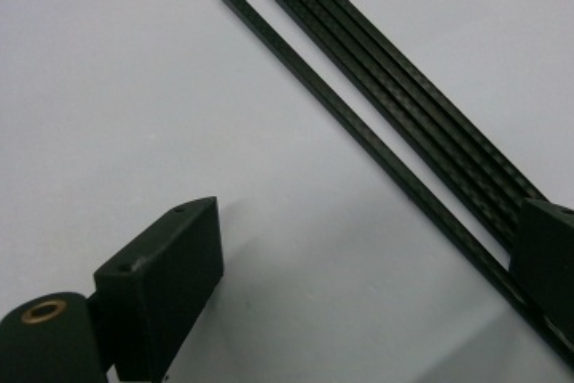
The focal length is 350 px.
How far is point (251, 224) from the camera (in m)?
0.110
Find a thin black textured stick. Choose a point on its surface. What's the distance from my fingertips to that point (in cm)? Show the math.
Where the fingertips would meet: pixel (366, 214), depth ≈ 11.4 cm
Thin black textured stick: pixel (466, 179), depth ≈ 11.4 cm
Forward = object depth − fingertip depth = 11.4 − 11.4 = 0.0 cm
Right of the fingertips ≈ 3.3 cm
Down from the fingertips ≈ -1.1 cm
Distance = √(forward² + right² + down²) = √(0.0² + 3.3² + (-1.1)²) = 3.5 cm
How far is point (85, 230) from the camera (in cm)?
10.9
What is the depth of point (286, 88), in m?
0.134
